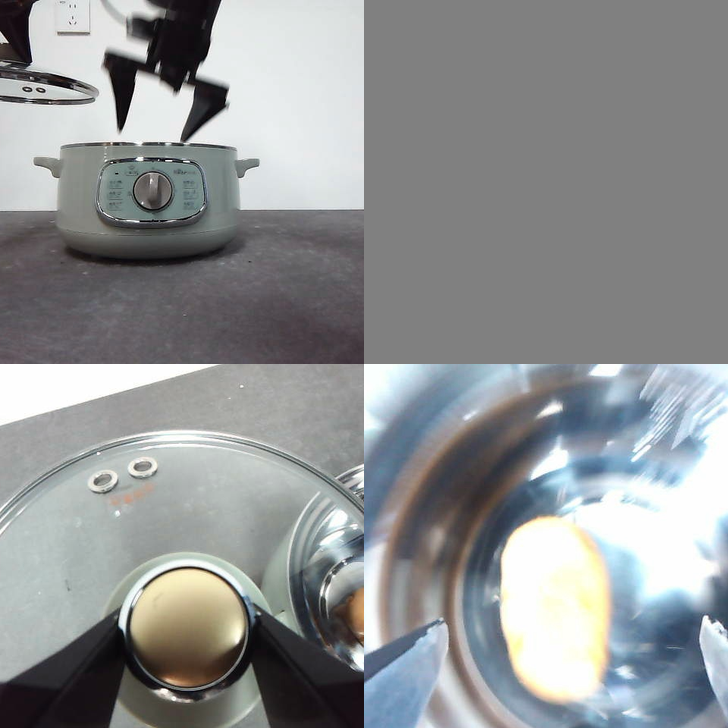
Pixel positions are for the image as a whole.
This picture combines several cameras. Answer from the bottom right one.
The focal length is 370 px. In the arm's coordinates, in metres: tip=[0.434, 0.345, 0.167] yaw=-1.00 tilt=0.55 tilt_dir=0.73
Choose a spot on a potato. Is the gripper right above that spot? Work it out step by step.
Potato: pixel (555, 609)
Spot straight below the gripper: (593, 640)
Offset right in the image ≈ -0.018 m
Offset up in the image ≈ 0.015 m
Image right, in the arm's axes = (cos(yaw), sin(yaw)) = (cos(-1.00), sin(-1.00)) = (0.540, -0.841)
Image up, in the arm's axes = (-sin(yaw), cos(yaw)) = (0.841, 0.540)
Move = offset right × image right + offset up × image up = -0.018 × (0.540, -0.841) + 0.015 × (0.841, 0.540) = (0.003, 0.023) m
Goal = tip + move = (0.434, 0.345) + (0.003, 0.023) = (0.437, 0.368) m
Distance to move = √(0.003² + 0.023²) = 0.023 m
Lined up (within 0.02 m)? 0.023 ≥ 0.02, so no
